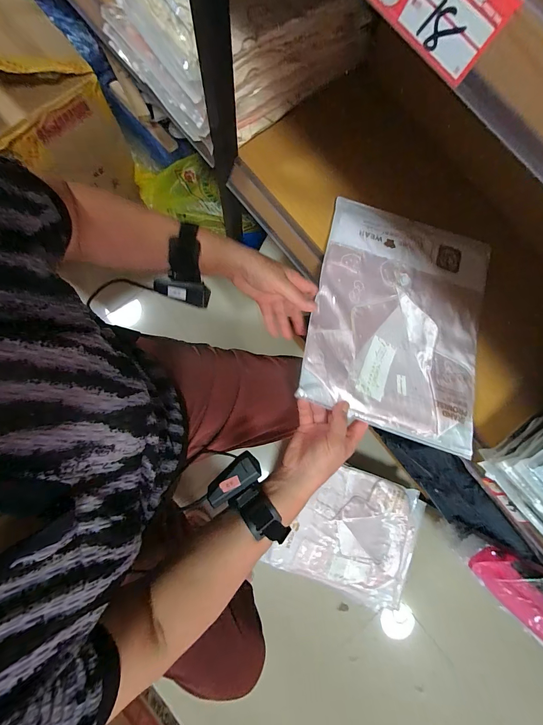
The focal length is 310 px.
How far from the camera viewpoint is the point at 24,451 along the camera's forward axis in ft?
0.620

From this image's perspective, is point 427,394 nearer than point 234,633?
Yes

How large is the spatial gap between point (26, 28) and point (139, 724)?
1.535m

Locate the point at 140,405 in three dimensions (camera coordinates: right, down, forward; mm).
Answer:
(-114, 38, 266)

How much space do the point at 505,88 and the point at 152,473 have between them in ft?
1.328

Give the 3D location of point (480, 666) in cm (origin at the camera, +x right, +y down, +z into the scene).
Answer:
(78.6, 114.5, 114.8)

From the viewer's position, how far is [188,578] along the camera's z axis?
1.047ft

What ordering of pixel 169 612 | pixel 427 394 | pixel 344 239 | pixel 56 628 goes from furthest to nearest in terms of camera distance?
pixel 344 239 → pixel 427 394 → pixel 169 612 → pixel 56 628

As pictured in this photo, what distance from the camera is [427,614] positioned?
140.7cm

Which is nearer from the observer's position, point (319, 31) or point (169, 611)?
point (169, 611)

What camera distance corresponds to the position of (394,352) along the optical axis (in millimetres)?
447

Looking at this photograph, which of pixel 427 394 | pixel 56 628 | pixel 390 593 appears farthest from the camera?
pixel 390 593

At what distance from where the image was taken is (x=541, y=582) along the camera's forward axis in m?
0.587

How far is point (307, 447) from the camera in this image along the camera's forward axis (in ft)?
1.215

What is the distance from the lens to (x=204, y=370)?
493 millimetres

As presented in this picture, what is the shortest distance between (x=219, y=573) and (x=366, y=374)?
0.964 ft

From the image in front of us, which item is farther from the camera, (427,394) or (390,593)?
(390,593)

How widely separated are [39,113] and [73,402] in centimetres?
77.3

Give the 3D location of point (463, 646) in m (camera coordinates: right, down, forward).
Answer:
(0.771, 1.142, 1.226)

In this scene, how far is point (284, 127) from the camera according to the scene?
534 mm

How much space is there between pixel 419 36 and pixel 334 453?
13.71 inches

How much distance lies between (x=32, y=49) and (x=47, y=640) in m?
0.941

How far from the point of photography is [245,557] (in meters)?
0.333
